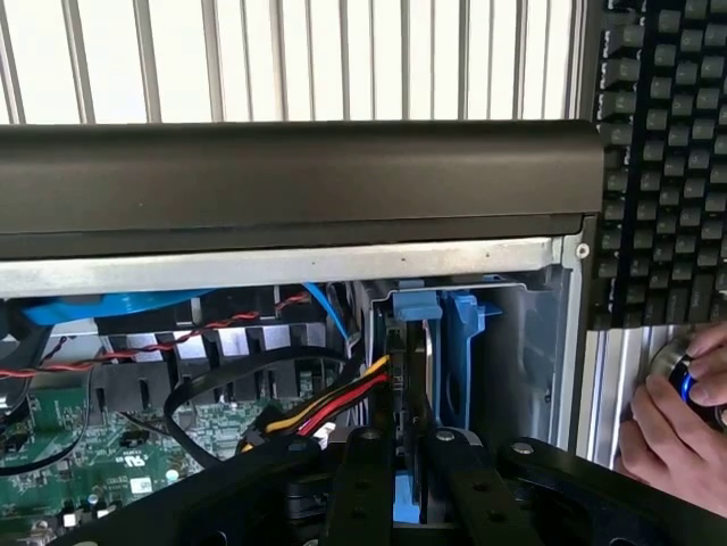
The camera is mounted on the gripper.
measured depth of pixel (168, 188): 12.7cm.
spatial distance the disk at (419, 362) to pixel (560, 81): 24.7cm.
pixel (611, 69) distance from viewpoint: 27.9cm.
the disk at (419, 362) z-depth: 17.0cm.
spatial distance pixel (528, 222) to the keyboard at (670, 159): 21.6cm.
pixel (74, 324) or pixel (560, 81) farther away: Pixel (560, 81).
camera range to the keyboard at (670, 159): 29.1cm.
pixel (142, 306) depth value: 14.1cm.
